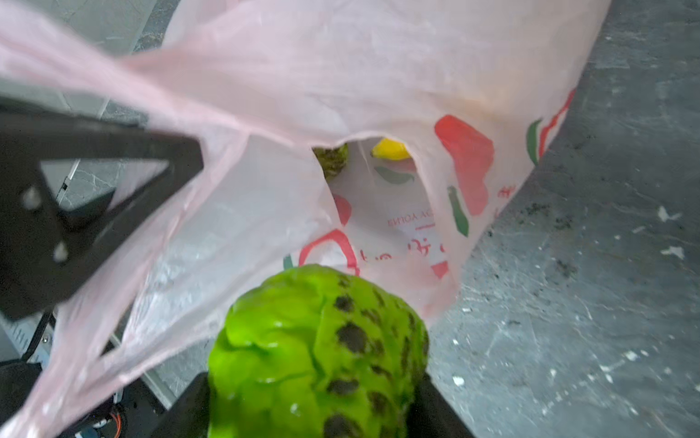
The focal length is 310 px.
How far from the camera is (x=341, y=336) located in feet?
0.238

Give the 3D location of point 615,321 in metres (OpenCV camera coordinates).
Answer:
(0.185, 0.067, 0.242)

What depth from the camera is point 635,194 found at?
247 millimetres

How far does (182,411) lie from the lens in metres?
0.066

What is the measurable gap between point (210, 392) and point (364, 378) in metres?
0.038

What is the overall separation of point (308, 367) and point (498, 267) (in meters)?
0.231

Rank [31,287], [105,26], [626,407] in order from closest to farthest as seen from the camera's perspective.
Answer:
[31,287] → [626,407] → [105,26]

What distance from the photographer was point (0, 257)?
8.7 cm

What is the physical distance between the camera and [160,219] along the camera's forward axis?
133mm

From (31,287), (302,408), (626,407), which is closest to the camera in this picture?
(302,408)

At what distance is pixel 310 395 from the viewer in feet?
0.217

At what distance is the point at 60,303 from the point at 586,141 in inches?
13.34

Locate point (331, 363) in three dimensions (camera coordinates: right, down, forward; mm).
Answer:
(-5, 30, 69)

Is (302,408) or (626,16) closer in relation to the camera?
(302,408)

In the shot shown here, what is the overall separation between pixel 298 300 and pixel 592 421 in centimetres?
26.7

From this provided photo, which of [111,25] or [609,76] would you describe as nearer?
[609,76]

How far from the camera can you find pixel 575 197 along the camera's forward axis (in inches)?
10.05

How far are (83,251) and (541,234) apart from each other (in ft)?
0.957

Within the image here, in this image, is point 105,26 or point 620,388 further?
point 105,26

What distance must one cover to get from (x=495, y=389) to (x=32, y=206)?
299 millimetres

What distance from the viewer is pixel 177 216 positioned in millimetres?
136

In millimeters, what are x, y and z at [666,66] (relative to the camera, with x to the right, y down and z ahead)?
(228, -104, 251)

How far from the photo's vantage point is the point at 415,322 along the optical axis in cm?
9.5
